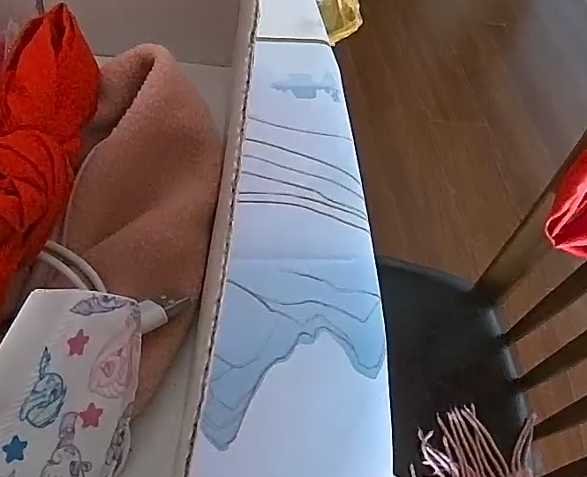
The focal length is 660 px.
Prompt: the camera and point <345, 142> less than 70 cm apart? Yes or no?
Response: Yes.

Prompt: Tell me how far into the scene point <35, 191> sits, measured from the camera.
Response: Point <35, 191> lies at roughly 19.7 cm from the camera.

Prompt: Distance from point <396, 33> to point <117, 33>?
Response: The vector from point <117, 33> to point <396, 33> has a length of 136.2 cm.

